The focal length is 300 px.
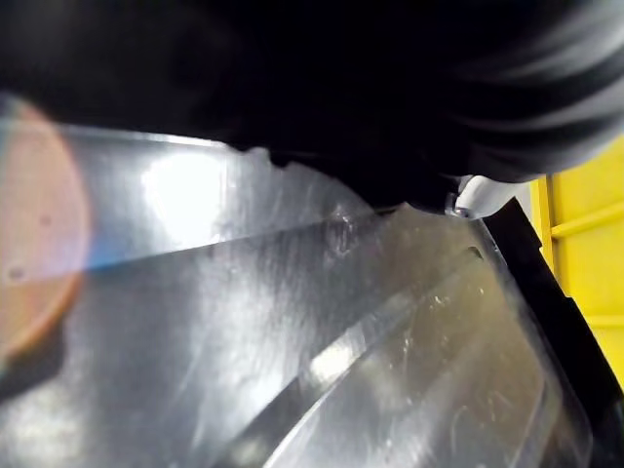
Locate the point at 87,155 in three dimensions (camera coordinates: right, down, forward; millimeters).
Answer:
(-48, -20, 63)

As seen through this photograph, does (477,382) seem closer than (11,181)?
No

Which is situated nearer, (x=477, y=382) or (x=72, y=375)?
(x=72, y=375)

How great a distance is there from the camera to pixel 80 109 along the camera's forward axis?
0.200 ft

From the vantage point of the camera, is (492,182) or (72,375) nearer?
(72,375)

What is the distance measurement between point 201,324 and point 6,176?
0.044 meters

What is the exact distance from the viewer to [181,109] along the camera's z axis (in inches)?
2.75

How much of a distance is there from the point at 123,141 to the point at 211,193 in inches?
0.82

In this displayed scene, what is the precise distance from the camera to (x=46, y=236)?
0.056 metres

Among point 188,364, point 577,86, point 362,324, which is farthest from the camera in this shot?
point 362,324

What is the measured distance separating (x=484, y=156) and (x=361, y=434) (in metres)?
0.073

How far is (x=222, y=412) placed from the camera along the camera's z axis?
2.55 inches

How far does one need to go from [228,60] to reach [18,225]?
5.1 cm

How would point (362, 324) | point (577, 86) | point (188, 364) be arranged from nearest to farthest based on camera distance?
1. point (577, 86)
2. point (188, 364)
3. point (362, 324)

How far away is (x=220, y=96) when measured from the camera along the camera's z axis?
0.070 metres

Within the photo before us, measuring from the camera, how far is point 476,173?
6.9 cm

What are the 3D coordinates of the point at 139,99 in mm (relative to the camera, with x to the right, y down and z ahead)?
(-38, -32, 65)

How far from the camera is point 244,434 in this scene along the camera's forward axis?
65 mm

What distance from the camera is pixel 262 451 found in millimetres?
64

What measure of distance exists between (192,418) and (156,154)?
58 millimetres

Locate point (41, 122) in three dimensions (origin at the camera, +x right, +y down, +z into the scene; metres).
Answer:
(-0.054, -0.025, 0.058)

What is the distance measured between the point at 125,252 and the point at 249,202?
3.2cm

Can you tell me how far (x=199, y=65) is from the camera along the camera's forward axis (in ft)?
0.213
